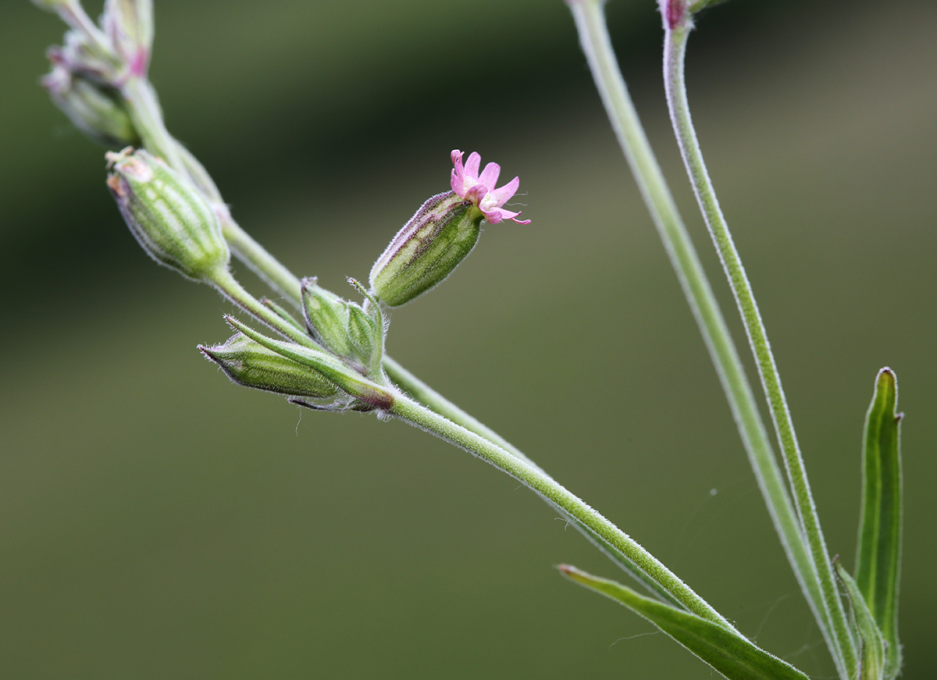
From this photo, how wide is the flower at stem tip @ (x=441, y=231)? 0.5 centimetres.
how wide the striped calyx @ (x=167, y=215) is? 0.6 centimetres.
Please estimate the real-world length of the flower at stem tip @ (x=441, y=231), taking its longest visible dimension. 1.3 centimetres.
the depth at the striped calyx @ (x=167, y=215)? 8.2 centimetres.
